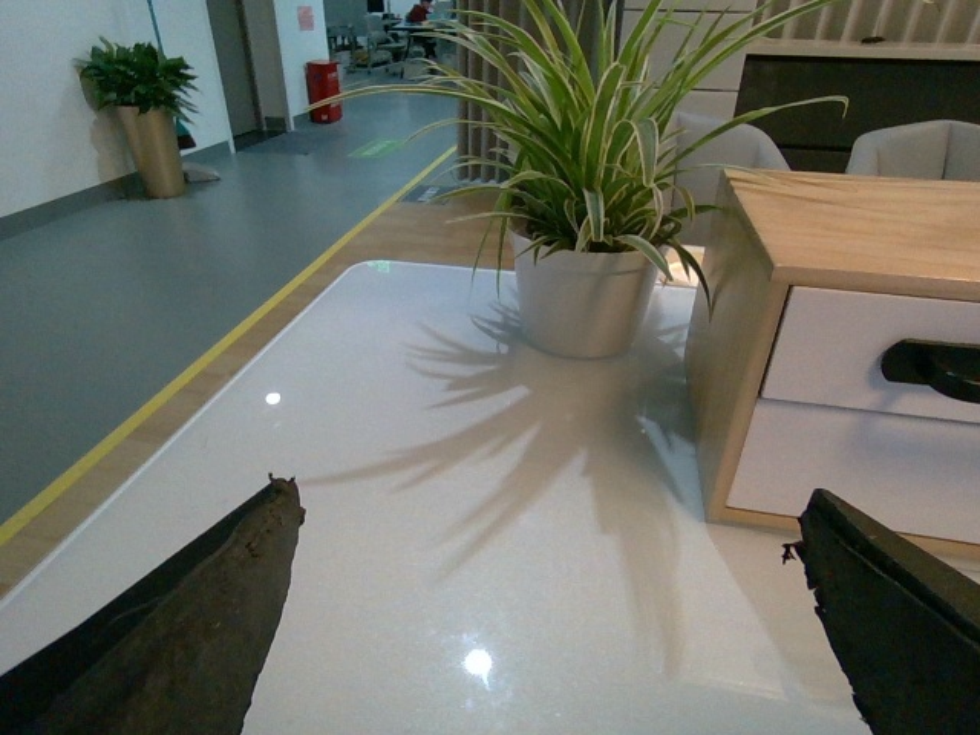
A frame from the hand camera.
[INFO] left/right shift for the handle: Right by 24.2 centimeters
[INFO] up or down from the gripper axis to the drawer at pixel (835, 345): Down
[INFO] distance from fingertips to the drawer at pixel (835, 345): 33.0 centimeters
